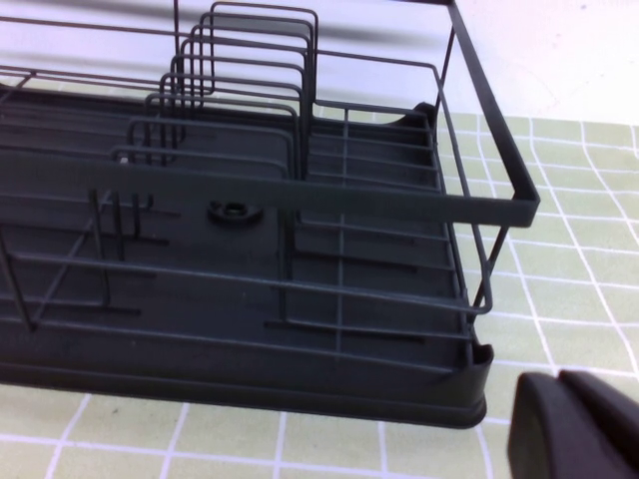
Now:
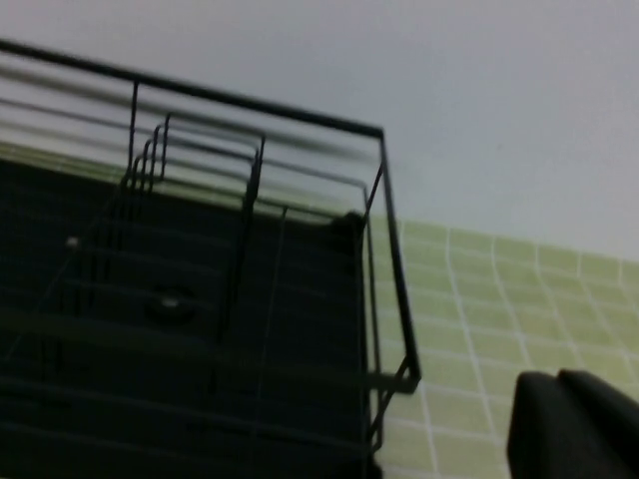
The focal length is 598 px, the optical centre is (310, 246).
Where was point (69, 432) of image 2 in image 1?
[140, 333]
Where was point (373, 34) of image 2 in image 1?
out of view
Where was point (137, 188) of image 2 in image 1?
[186, 100]
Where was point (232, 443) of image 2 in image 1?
[317, 337]
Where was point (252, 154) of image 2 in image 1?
[305, 54]
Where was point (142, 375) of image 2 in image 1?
[212, 276]
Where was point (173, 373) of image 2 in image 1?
[245, 273]
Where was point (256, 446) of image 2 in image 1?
[344, 339]
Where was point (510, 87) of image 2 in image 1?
out of view
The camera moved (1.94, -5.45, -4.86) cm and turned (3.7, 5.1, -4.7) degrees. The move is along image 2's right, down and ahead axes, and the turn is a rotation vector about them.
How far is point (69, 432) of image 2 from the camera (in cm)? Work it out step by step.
Match in image 1: (140, 333)
Lens distortion: small
Corrected for the turn = (140, 333) rotated by (-3.7, -5.1, 4.7) degrees = (70, 359)
Shift in y = 359 - 432 = -73 px
Pixels from centre = 359 - 246 = 113 px
Depth = (focal length · move down - pixels from centre · move ahead) / shift = (598 · (-5.45) - 113 · (-4.86)) / (-73) = (-3259.1 - (-549.18)) / (-73) = -2709.92 / (-73) = 37.1 cm
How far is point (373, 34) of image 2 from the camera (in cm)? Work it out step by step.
Match in image 1: out of view, so can't triangulate
Depth ≈ 58.2 cm
